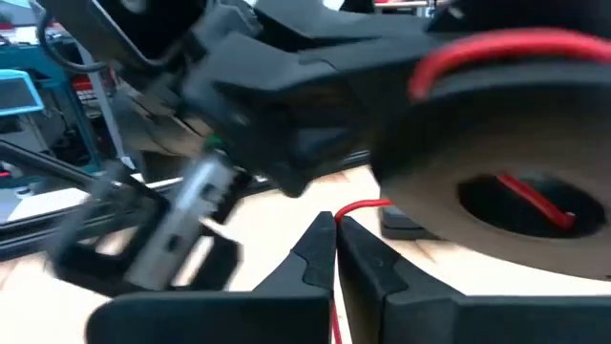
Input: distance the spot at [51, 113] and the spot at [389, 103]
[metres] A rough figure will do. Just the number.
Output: 2.46
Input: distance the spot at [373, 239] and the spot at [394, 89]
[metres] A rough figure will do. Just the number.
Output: 0.04
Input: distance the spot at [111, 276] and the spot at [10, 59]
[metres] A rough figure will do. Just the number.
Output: 2.46
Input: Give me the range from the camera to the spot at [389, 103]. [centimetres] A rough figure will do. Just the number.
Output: 9
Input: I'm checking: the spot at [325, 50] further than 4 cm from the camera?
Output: Yes
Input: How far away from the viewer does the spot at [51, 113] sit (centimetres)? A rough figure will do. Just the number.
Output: 190
